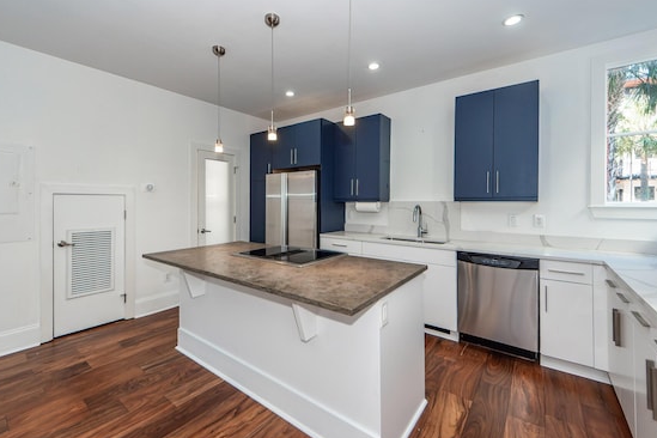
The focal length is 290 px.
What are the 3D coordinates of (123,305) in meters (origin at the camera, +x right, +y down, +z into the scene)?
(-2.37, 1.00, 3.28)

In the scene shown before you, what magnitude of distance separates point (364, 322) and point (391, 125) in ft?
9.68

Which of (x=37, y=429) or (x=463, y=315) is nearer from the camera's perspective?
(x=37, y=429)

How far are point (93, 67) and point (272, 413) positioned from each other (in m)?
3.69

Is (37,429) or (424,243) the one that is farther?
(424,243)

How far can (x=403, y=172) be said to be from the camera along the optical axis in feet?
12.4

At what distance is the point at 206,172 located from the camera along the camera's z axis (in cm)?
404

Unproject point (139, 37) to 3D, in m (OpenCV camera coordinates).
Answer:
(-1.64, -1.57, 2.37)

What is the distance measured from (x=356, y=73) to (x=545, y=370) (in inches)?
127

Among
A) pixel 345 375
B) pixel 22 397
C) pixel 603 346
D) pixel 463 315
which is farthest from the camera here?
pixel 463 315

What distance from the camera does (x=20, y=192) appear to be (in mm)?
2530

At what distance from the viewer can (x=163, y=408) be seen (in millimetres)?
1929

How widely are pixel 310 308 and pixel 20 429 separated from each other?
192 centimetres

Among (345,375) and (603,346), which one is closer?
(345,375)

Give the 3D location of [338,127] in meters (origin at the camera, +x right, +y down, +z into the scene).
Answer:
(0.11, -1.25, 3.96)

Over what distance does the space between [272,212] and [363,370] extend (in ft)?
9.66

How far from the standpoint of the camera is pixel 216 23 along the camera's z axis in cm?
221

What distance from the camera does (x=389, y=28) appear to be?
2346 mm

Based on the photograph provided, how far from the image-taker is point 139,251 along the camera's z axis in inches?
133

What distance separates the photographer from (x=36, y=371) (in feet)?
7.46

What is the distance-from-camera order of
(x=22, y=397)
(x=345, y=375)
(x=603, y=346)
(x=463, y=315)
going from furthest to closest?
1. (x=463, y=315)
2. (x=603, y=346)
3. (x=22, y=397)
4. (x=345, y=375)

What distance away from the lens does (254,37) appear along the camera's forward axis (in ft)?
7.93

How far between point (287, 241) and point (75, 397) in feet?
8.38
